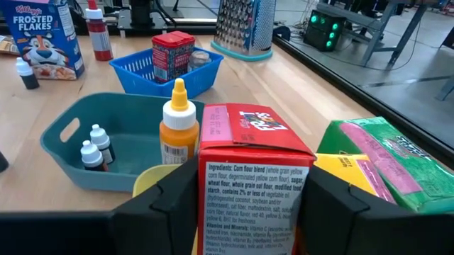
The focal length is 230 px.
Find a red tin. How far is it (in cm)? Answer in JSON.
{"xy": [172, 55], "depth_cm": 36.6}
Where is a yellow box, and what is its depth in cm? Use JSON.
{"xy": [351, 173], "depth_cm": 10.8}
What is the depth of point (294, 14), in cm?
436.8
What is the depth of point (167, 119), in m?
0.19
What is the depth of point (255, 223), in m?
0.09
